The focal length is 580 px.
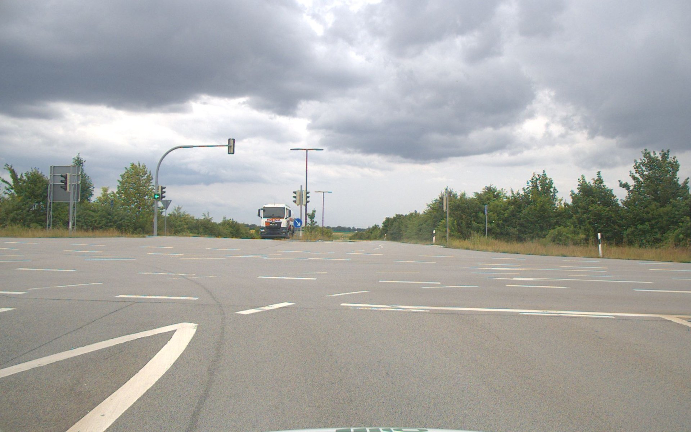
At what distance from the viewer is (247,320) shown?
8417mm

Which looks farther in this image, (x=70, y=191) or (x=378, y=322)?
(x=70, y=191)

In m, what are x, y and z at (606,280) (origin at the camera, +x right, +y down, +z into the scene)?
(6.79, 1.71, 15.44)

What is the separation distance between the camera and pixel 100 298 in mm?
10090

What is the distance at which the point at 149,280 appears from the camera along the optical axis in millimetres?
12798

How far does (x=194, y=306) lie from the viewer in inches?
377

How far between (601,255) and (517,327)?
20.5 meters

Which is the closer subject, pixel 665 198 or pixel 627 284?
pixel 627 284

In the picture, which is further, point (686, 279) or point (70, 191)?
point (70, 191)

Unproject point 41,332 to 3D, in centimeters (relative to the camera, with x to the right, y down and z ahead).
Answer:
(-392, 145, 737)

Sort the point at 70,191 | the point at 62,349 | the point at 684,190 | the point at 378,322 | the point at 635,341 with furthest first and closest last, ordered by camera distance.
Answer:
1. the point at 684,190
2. the point at 70,191
3. the point at 378,322
4. the point at 635,341
5. the point at 62,349

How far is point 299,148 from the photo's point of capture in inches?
1775

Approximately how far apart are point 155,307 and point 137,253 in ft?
41.7

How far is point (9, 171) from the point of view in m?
42.0

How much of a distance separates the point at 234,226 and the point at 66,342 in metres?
69.6

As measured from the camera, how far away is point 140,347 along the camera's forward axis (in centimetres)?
648

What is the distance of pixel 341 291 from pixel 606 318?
5032 millimetres

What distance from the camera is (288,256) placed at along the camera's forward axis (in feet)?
70.1

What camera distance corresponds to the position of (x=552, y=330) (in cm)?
820

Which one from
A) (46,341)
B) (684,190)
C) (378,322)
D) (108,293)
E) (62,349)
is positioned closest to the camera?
(62,349)

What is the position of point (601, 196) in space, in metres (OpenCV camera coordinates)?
(17.58, -1.09, 40.72)

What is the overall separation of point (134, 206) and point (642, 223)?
36.6 meters

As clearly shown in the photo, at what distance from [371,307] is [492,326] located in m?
2.14
